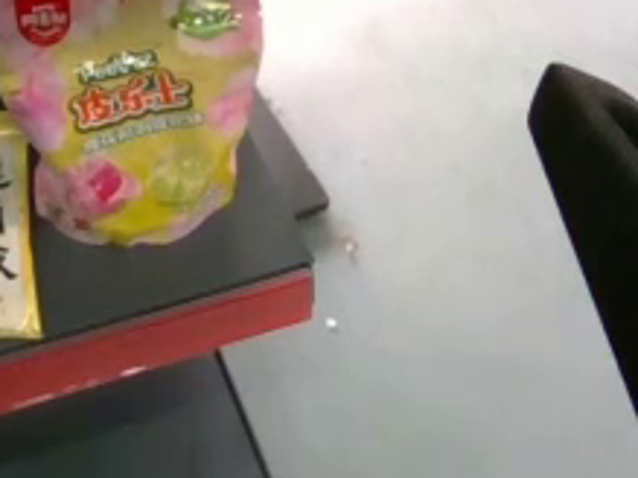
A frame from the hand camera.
(1) Of the two, the point at (45, 371) and the point at (286, 45), which is closest to the camera?
Solution: The point at (45, 371)
(2) Is the point at (473, 473) at less than 2.5 feet from the camera? (Y/N)
Solution: N
(3) Which has the lower depth value, the point at (237, 260) or the point at (106, 36)?
Solution: The point at (106, 36)
(4) Determine whether the point at (423, 126) is positioned at a distance of less than 10 feet from the camera. (Y/N)
Solution: Y
(5) camera to the point at (487, 205) distance pls
Round it.
Solution: 5 feet
